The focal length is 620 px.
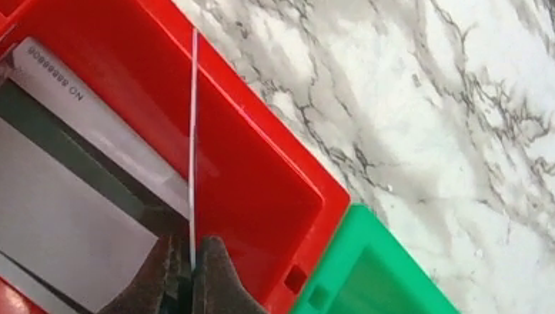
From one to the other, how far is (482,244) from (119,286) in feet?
0.75

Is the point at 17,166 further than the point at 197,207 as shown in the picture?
No

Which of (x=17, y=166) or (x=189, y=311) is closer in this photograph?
(x=189, y=311)

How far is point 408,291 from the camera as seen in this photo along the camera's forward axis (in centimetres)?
21.7

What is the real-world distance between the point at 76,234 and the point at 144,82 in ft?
0.20

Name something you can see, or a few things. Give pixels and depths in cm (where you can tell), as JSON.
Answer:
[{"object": "thin card", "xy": [194, 136]}, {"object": "grey card", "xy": [23, 200], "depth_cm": 20.3}]

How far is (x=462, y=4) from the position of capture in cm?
37.7

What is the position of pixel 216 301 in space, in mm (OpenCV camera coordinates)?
(-10, 23, 98)

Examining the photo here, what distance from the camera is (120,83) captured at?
205 mm

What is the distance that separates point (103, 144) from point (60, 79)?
2.8cm

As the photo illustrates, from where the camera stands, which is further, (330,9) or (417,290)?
(330,9)

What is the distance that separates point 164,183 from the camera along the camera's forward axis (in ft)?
0.77

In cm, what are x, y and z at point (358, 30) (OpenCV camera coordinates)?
(4.1, -6.5, 32.4)

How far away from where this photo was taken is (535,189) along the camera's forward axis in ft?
1.33

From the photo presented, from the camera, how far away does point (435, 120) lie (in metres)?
0.35

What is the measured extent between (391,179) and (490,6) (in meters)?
0.14

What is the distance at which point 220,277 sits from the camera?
110 mm

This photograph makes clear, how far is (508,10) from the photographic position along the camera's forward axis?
40.4 cm
